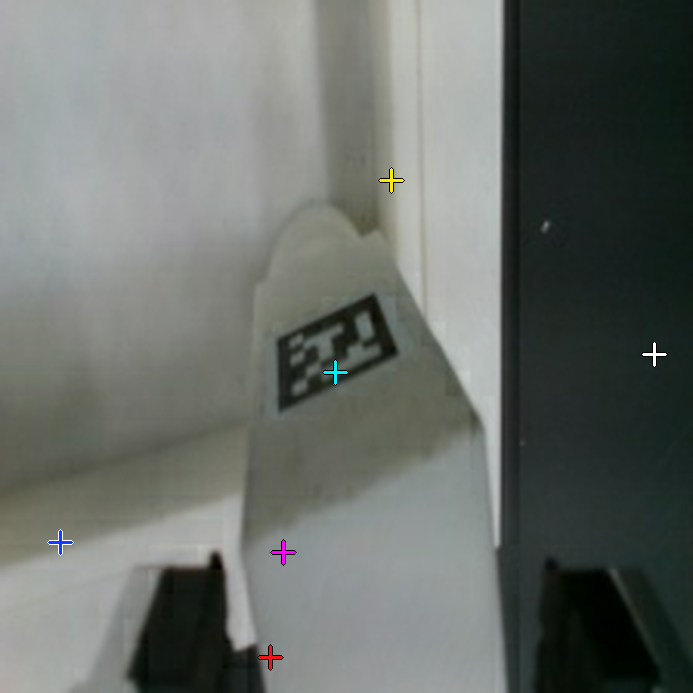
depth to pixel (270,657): 2.6in
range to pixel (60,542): 5.0in
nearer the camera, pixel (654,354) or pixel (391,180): Pixel (391,180)
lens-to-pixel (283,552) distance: 2.4in
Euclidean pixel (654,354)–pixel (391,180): 4.4in
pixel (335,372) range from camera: 3.3in
